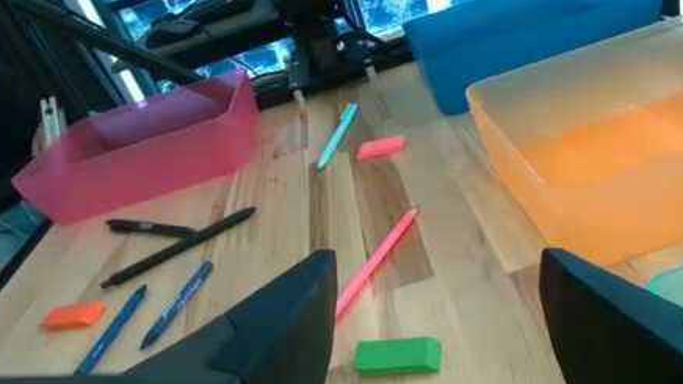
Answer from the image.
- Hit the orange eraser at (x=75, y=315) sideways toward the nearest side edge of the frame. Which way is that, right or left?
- left
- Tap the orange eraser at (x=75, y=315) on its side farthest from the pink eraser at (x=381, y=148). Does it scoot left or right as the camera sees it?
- right
